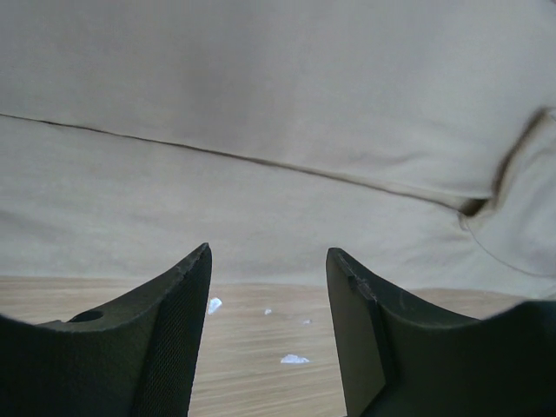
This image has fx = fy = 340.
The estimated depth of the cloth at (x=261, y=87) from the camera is 17.2 cm.
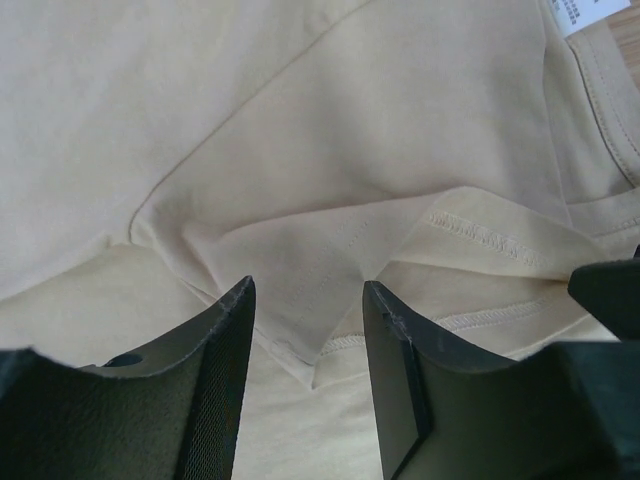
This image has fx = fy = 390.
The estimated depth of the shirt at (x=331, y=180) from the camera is 17.7 cm.
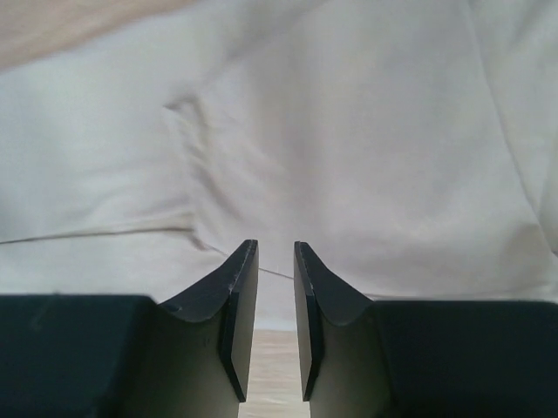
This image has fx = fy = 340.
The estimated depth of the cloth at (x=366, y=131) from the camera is 20.3 cm.
